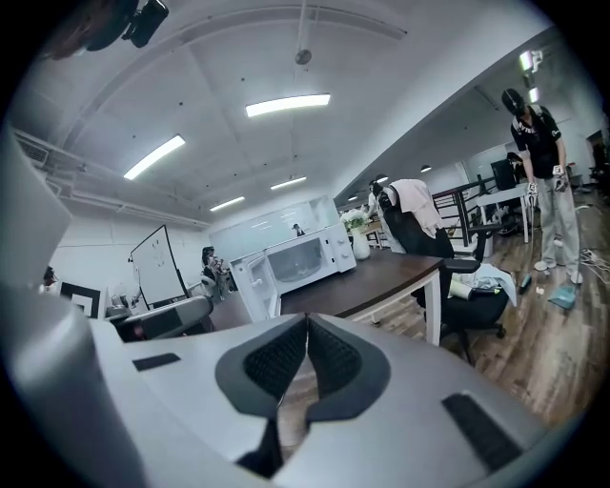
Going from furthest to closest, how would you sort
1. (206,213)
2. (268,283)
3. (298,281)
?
(206,213), (298,281), (268,283)

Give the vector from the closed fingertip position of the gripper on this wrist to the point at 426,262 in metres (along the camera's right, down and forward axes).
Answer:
(0.489, 0.023, 0.384)

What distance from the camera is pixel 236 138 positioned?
2781 millimetres

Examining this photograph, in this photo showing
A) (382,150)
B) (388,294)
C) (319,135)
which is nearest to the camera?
(388,294)

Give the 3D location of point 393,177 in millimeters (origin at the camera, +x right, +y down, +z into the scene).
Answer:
(3026, -2385, 4465)

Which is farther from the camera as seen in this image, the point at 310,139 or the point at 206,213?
the point at 206,213

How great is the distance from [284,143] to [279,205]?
7.083 ft

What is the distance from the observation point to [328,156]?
487.3 centimetres

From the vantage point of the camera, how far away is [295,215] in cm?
519.7

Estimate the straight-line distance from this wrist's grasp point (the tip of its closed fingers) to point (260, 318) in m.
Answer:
0.283

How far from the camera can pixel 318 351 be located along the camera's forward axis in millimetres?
91

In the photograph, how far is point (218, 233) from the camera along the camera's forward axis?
16.505ft

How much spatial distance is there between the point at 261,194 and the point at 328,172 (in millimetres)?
2727

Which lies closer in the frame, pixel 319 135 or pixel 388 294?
pixel 388 294

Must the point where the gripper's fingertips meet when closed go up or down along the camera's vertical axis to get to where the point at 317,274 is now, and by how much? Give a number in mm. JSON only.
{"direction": "down", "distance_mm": 105}

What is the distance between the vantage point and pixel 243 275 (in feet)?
1.058

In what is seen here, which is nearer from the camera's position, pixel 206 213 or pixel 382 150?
pixel 382 150

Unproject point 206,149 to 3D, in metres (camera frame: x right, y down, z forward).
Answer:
(-2.466, -2.290, 2.656)

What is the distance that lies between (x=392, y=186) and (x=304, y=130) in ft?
12.022

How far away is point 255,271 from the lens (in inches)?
18.19

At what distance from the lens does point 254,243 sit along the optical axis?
508.4cm

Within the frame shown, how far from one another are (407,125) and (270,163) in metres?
4.104

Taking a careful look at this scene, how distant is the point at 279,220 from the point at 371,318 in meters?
4.502

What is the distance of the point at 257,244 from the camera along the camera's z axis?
16.696 feet

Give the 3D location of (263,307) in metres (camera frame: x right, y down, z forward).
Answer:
(-0.118, 0.165, 0.349)

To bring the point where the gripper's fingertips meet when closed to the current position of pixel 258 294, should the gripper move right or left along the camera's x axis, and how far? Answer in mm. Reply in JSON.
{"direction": "left", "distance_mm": 122}

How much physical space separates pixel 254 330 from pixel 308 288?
0.641m
